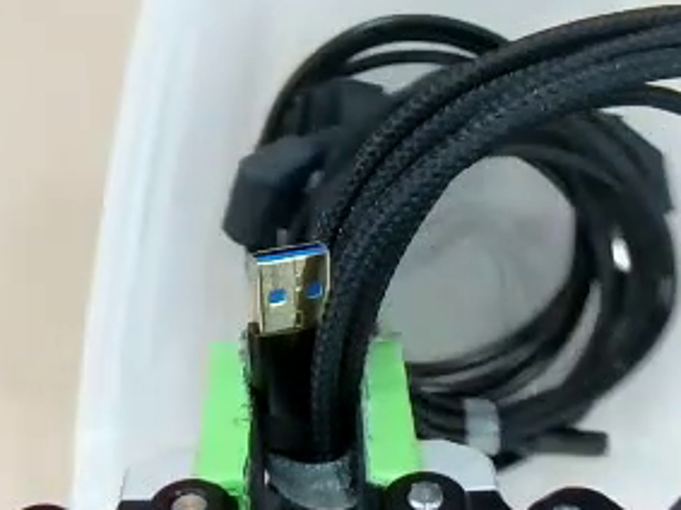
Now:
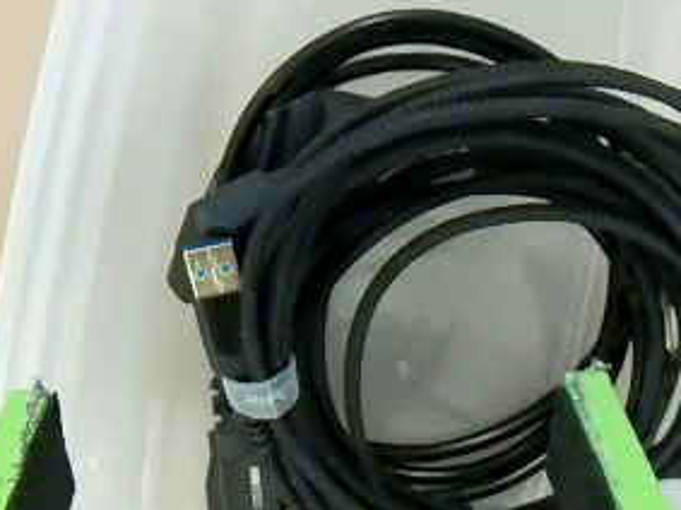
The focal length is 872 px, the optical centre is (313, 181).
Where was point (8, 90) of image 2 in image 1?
[79, 91]
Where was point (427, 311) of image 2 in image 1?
[426, 256]
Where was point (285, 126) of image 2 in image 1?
[309, 109]
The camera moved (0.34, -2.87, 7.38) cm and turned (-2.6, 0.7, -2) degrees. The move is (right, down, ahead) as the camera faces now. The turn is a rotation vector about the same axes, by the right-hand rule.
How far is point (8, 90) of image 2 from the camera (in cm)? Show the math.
Same point in image 1: (79, 91)
Lens distortion: too large to triangulate
Depth by eye ≈ 31.1 cm
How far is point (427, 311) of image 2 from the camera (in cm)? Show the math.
Same point in image 1: (426, 256)
Lens distortion: small
Without the rotation = (426, 256) rotated by (2.6, -0.7, 2) degrees = (413, 220)
Disparity in y = 220 - 311 = -91 px
Pixels from centre = 220 - 181 = 39 px
Depth = (focal length * move down - pixels from centre * move ahead) / disparity = (872 * (-2.87) - 39 * 7.38) / (-91) = (-2502.64 - 287.82) / (-91) = -2790.46 / (-91) = 30.7 cm
